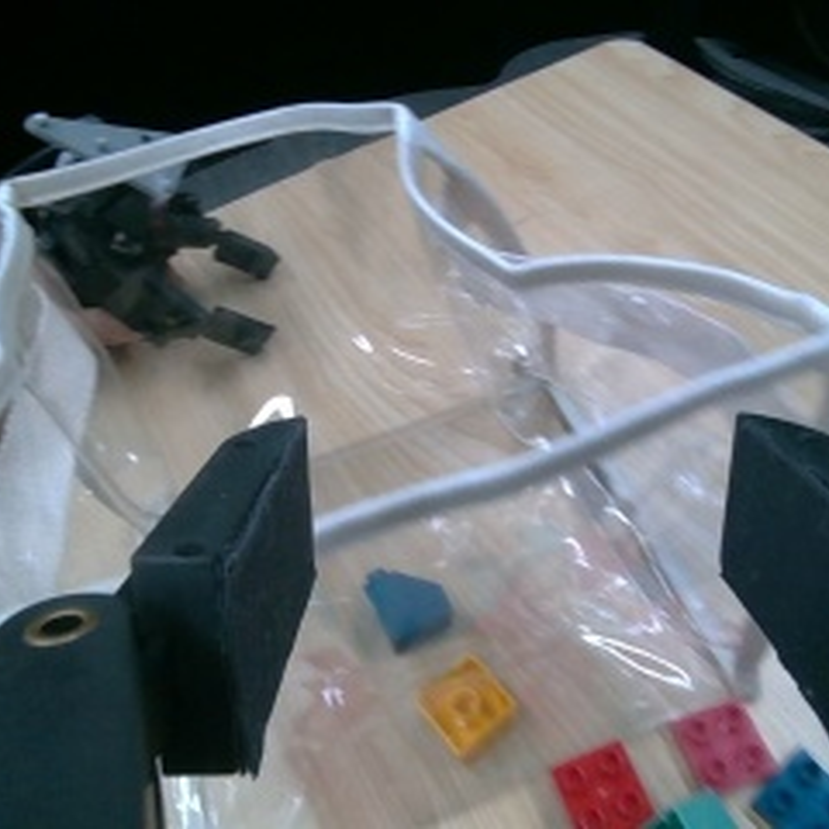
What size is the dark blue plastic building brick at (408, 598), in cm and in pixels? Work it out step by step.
Physical size ≈ 3.4 cm
Opposite edges: (395, 572), (427, 637)
Apparent size = √((427 - 395)² + (637 - 572)²) = 72 px
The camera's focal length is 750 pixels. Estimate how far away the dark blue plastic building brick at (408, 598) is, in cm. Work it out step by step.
Depth = focal length · physical size / apparent size = 750 · 3.4 / 72 = 35.4 cm
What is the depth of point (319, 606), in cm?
36.8
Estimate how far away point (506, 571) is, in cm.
37.0
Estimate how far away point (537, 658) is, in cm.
34.3
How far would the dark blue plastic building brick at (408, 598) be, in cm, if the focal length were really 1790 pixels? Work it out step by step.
Depth = focal length · physical size / apparent size = 1790 · 3.4 / 72 = 84.5 cm
